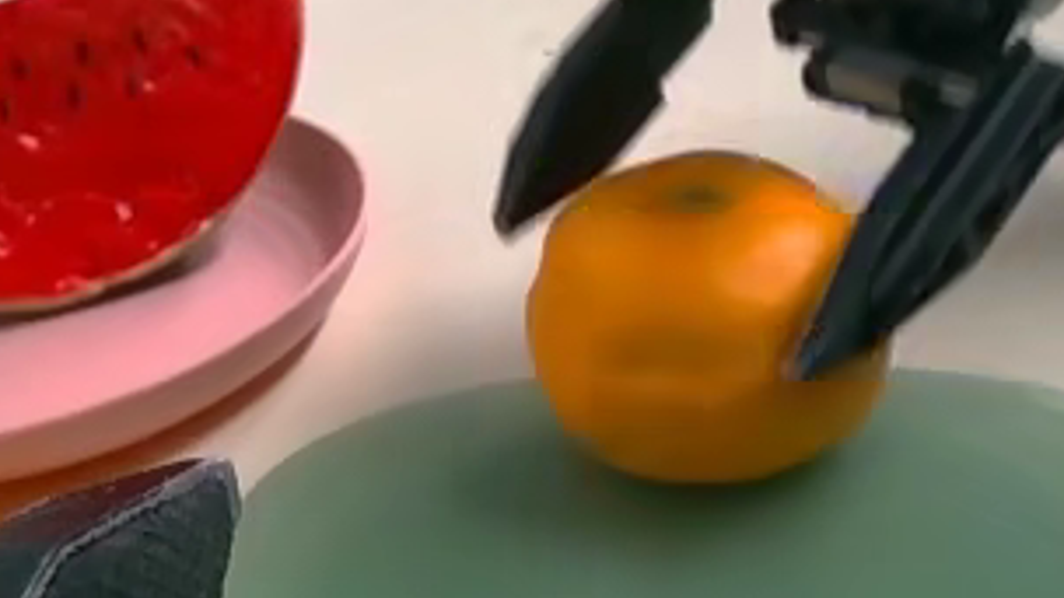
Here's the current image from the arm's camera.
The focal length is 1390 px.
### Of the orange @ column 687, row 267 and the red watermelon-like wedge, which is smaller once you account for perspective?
the orange

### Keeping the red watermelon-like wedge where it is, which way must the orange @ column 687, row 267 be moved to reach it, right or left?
left

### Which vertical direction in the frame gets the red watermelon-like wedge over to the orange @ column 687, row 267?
down

